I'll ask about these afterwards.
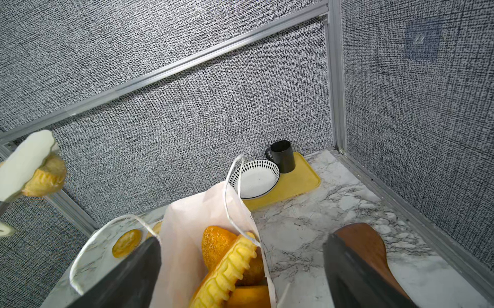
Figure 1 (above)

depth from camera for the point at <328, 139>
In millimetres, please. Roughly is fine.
760 mm
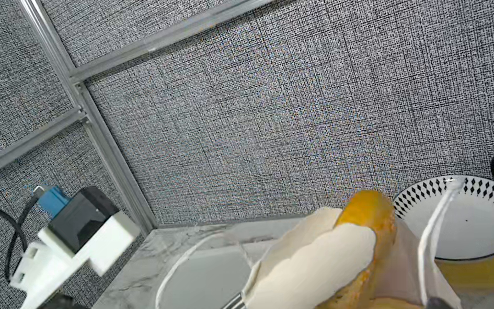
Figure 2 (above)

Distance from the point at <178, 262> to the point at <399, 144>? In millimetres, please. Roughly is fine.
564 mm
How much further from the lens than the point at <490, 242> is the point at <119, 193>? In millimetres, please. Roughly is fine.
489 mm
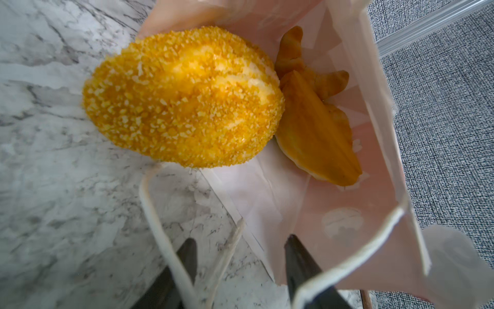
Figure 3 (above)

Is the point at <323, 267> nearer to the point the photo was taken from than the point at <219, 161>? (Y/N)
N
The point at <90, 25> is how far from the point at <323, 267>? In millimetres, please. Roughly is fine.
228 mm
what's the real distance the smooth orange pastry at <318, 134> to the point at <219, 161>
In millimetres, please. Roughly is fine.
92 mm
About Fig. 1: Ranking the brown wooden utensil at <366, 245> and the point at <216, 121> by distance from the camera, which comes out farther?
the point at <216, 121>
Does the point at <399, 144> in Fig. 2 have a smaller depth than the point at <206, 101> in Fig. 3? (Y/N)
N
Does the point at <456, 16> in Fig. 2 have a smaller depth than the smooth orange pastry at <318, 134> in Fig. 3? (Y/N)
N
